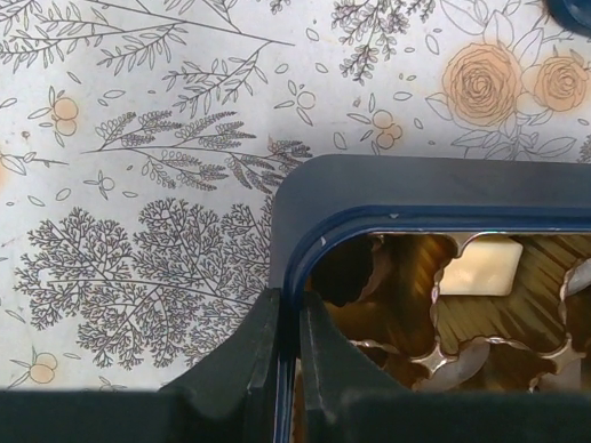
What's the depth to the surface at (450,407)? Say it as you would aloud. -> Three centimetres
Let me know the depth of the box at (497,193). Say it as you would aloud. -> Fourteen centimetres
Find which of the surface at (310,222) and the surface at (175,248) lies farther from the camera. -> The surface at (175,248)
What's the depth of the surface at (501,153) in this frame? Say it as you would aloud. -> Twenty-four centimetres
